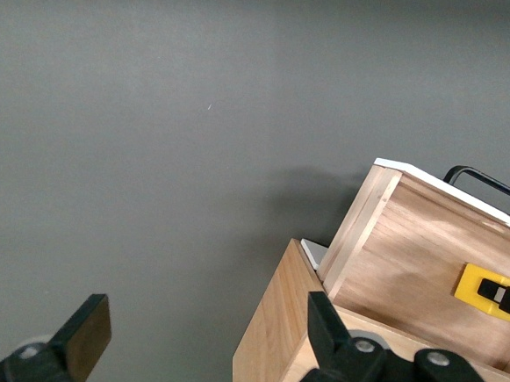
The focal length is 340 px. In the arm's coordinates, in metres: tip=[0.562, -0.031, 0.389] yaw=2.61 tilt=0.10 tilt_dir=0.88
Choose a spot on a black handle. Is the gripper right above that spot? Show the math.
Black handle: at (456, 171)
Going straight down, the gripper lands at: (229, 180)
Error right in the image ≈ 0.280 m
Error up in the image ≈ 0.028 m
Image right, in the arm's axes = (cos(yaw), sin(yaw)) = (cos(2.61), sin(2.61)) = (-0.862, 0.507)
Image up, in the arm's axes = (-sin(yaw), cos(yaw)) = (-0.507, -0.862)
Move = error right × image right + error up × image up = 0.280 × (-0.862, 0.507) + 0.028 × (-0.507, -0.862) = (-0.256, 0.118) m
Goal = tip + move = (0.562, -0.031) + (-0.256, 0.118) = (0.306, 0.087) m
Length of the move = √((-0.256)² + 0.118²) = 0.282 m
Lined up (within 0.02 m)? 0.282 ≥ 0.02, so no
